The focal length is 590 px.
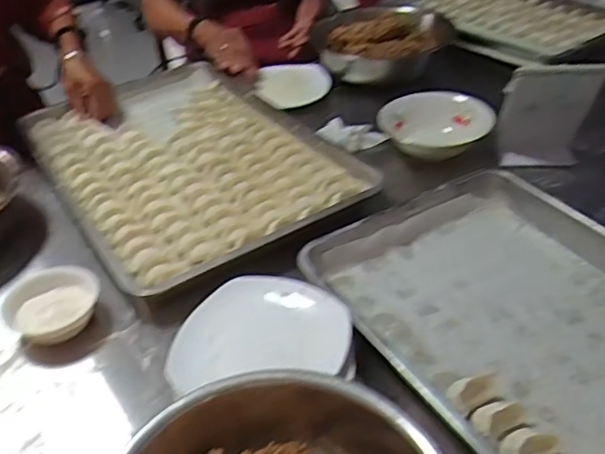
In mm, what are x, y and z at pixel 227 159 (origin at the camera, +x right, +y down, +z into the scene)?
(-119, -104, 934)

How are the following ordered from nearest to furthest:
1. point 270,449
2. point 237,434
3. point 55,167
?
1. point 270,449
2. point 237,434
3. point 55,167

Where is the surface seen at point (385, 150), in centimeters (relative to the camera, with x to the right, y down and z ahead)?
(13.4, -12.1, 97.5)

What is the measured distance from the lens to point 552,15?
1302 mm

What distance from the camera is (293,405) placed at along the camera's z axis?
57.8 centimetres

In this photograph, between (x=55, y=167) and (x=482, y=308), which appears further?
(x=55, y=167)

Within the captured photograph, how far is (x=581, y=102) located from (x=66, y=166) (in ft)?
2.532

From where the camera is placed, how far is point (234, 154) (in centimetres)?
94.4

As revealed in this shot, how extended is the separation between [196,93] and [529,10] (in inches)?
29.35

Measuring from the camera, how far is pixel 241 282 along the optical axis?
2.225 feet

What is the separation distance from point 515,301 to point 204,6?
1.000 metres

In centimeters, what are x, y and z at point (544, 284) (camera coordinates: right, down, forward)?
(28.6, 6.9, 70.7)

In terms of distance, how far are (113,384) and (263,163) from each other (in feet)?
1.384

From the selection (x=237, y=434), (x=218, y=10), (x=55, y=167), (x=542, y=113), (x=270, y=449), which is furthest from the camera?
(x=218, y=10)

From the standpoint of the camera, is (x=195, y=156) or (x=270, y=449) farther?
(x=195, y=156)

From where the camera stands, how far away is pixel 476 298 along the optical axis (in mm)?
706

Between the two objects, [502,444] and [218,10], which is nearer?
[502,444]

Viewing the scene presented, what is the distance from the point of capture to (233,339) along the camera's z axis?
62.3 centimetres

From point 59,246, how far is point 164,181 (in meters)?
0.183

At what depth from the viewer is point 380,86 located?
114.2cm

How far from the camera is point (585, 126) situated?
38.09 inches

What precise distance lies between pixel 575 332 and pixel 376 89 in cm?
64.0

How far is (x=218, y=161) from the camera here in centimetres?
93.3
